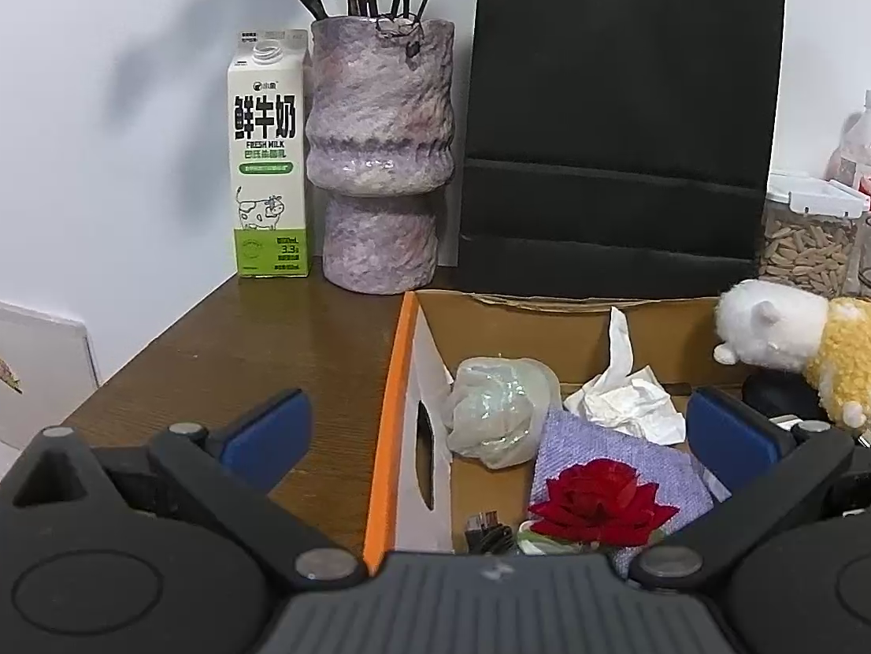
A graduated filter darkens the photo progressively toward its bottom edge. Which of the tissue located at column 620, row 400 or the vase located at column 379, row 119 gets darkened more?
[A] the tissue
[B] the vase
[A]
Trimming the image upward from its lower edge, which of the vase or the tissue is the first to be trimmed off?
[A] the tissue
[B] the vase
[A]
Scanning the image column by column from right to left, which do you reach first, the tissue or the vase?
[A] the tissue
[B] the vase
[A]
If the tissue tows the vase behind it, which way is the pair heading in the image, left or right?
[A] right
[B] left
[A]
